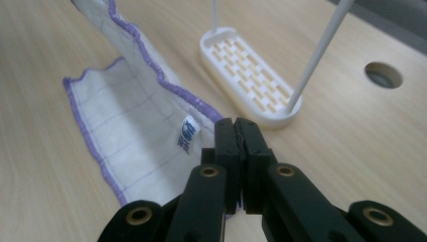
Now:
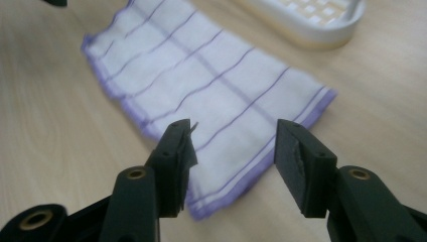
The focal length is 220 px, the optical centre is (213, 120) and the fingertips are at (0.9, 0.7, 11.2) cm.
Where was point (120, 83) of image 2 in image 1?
[100, 138]
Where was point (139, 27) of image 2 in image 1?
[126, 81]
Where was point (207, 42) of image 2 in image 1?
[180, 109]
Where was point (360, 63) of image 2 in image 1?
[293, 145]
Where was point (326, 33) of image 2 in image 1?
[271, 121]
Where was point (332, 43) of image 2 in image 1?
[275, 127]
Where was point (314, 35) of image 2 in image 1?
[263, 121]
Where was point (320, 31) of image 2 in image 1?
[266, 119]
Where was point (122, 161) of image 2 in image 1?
[79, 220]
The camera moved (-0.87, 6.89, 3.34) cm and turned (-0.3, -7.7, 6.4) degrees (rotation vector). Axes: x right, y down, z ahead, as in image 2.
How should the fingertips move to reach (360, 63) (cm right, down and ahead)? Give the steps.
Same point in image 1: (293, 145)
Lens distortion: small
With the camera's turn undone = (293, 145) rotated by (0.3, 7.7, -6.4) degrees = (331, 134)
Shift in y = 134 - 63 = 71 px
Pixels from centre = 134 - 120 = 14 px
Depth = (focal length × move down - pixels from centre × move ahead) / shift = (220 × 6.89 - 14 × 3.34) / 71 = (1515.8 - 46.76) / 71 = 1469.04 / 71 = 20.7 cm
Right of the camera ≈ 14.0 cm
Down from the camera ≈ -5.5 cm
Offset = (right, down, depth) - fingertips = (14.0, -5.5, 20.7) - (0.9, 0.7, 11.2) = (13.1, -6.2, 9.5) cm
Would the fingertips close on that exact spot? no
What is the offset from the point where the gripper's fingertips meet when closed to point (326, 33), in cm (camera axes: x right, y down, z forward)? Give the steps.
Same point in image 1: (271, 121)
Lens distortion: small
With the camera's turn undone = (271, 121) rotated by (0.3, 7.7, -6.4) degrees = (304, 111)
Shift in y = 111 - 33 = 78 px
Pixels from centre = 111 - 120 = -9 px
Depth = (focal length × move down - pixels from centre × move ahead) / shift = (220 × 6.89 - (-9) × 3.34) / 78 = (1515.8 - (-30.06)) / 78 = 1545.86 / 78 = 19.8 cm
Right of the camera ≈ 10.3 cm
Down from the camera ≈ -8.0 cm
Offset = (right, down, depth) - fingertips = (10.3, -8.0, 19.8) - (0.9, 0.7, 11.2) = (9.4, -8.7, 8.6) cm
Would the fingertips close on that exact spot? no
